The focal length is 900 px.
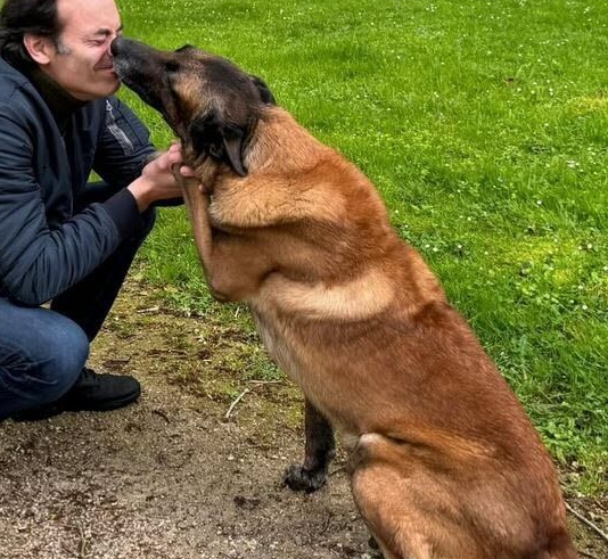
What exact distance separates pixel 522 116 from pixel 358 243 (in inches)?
171

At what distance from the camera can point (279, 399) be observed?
3.85m

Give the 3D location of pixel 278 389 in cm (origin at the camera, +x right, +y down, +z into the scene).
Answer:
(-11, 48, 391)

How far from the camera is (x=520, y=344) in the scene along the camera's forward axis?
4.00 metres

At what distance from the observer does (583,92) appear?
7.19 meters

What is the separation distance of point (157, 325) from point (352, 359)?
1.93m

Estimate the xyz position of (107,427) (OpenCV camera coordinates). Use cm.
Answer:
(-80, 60, 364)

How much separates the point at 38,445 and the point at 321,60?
565cm

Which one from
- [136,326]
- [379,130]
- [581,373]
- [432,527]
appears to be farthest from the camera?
[379,130]

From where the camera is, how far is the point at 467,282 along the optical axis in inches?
176

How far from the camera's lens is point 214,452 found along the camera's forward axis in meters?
3.49

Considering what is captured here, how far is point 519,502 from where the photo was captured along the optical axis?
2.51 m

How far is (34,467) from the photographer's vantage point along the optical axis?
3366 millimetres

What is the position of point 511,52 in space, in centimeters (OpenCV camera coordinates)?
(196, -214, 844)

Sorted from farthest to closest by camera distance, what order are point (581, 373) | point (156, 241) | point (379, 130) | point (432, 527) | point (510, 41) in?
point (510, 41), point (379, 130), point (156, 241), point (581, 373), point (432, 527)

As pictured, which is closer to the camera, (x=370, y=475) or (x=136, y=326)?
(x=370, y=475)

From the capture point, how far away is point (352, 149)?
6.20 m

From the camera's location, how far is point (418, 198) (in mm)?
5517

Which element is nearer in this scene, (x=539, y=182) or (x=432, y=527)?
(x=432, y=527)

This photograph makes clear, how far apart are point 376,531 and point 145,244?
3010 mm

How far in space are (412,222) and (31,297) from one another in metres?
2.79

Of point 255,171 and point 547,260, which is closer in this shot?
point 255,171

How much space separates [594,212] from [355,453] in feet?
9.94
